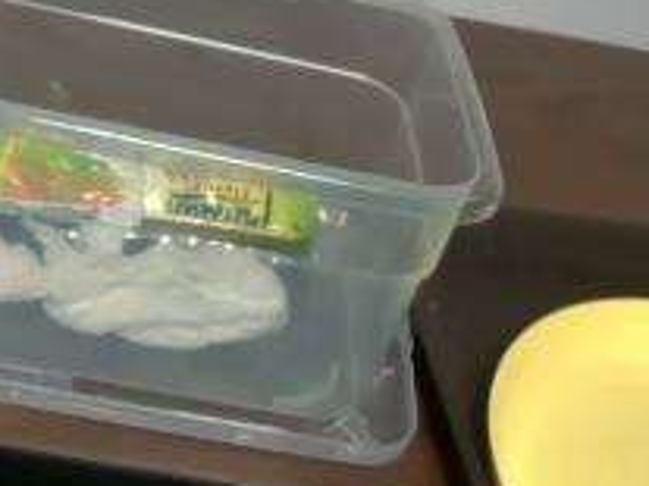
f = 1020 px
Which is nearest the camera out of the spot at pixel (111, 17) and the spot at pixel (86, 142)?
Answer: spot at pixel (86, 142)
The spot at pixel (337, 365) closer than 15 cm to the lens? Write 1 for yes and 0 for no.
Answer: 0
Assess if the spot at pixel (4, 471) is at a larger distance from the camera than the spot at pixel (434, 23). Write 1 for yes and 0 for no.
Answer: 0
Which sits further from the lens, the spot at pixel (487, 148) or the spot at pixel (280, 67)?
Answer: spot at pixel (280, 67)
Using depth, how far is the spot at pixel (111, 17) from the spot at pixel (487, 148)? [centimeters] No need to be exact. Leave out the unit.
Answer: 15
